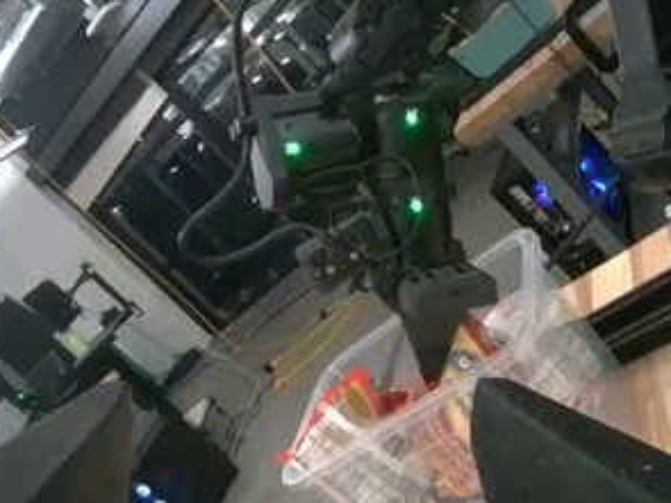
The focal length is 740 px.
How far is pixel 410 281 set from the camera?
1.588ft

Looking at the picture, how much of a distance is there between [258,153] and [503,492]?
0.418m

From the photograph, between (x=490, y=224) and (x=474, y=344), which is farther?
(x=490, y=224)

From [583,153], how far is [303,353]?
254.8 centimetres

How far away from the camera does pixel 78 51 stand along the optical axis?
15.844ft

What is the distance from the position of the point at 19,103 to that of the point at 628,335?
506.3 cm

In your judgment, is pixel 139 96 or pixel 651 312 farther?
pixel 139 96

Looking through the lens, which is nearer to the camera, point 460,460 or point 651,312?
point 460,460

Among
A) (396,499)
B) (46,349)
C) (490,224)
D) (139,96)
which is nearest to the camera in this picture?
(396,499)

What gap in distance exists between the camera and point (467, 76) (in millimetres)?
2053

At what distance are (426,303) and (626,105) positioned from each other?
0.246 m

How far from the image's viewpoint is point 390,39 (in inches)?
19.36

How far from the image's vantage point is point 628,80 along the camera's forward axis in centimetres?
58.4

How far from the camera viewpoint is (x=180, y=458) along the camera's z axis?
11.908ft

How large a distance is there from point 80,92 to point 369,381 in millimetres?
4793

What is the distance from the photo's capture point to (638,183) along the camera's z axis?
23.71 inches

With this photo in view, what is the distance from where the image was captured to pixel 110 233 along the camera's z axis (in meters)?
5.124

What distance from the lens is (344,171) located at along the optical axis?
0.500 meters

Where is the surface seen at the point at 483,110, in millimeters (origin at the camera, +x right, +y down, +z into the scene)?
(356, -344, 1884)

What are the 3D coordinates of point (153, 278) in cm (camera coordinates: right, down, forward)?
(-131.4, 19.7, 519.7)

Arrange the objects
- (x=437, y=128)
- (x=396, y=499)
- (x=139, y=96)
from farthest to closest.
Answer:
(x=139, y=96) > (x=396, y=499) > (x=437, y=128)

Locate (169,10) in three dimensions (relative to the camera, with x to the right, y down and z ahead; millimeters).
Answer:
(-1072, -1546, 4703)

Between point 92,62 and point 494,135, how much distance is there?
12.108 ft
